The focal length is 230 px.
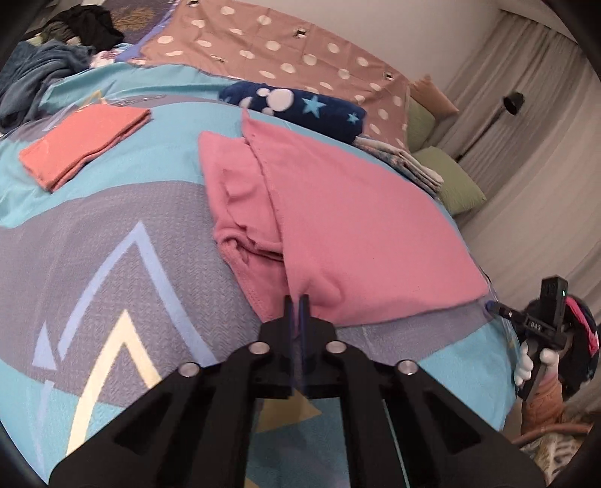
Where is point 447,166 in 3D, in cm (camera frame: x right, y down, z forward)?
(93.4, -48.5, 117.0)

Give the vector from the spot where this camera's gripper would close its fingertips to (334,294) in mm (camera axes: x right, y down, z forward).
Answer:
(24, -2, 14)

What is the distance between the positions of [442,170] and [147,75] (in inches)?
59.52

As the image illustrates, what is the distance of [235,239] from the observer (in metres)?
0.15

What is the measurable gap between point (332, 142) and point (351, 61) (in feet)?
3.36

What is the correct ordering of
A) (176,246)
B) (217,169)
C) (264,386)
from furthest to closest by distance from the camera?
(217,169)
(176,246)
(264,386)

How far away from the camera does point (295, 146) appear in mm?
263

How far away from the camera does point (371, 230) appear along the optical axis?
0.728ft

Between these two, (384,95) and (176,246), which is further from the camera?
(384,95)

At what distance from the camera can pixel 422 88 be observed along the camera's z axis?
3.667 ft

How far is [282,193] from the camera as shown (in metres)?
0.19

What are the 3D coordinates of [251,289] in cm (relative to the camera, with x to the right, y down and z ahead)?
(-2.8, 2.8, 13.6)

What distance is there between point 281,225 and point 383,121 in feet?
4.09

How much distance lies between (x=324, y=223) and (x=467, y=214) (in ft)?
4.79

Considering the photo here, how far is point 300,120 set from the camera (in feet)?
1.57

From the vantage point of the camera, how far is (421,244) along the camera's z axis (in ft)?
0.87

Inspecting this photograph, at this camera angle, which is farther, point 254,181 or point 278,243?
point 254,181

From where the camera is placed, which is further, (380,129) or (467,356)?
(380,129)

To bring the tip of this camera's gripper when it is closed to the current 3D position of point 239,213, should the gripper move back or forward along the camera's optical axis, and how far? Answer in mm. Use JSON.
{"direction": "forward", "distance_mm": 30}

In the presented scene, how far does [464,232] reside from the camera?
48.01 inches

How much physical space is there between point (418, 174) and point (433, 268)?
383 millimetres

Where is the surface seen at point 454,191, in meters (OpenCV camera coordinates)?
(0.878, -0.294, 1.060)

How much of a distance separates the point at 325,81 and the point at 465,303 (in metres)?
1.11

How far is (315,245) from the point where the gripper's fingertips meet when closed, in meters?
0.05

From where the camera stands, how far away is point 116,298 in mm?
99

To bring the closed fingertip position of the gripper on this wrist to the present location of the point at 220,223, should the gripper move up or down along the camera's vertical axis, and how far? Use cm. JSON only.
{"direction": "up", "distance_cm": 4.8}

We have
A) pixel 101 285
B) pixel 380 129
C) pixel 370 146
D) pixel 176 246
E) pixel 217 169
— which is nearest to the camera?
pixel 101 285
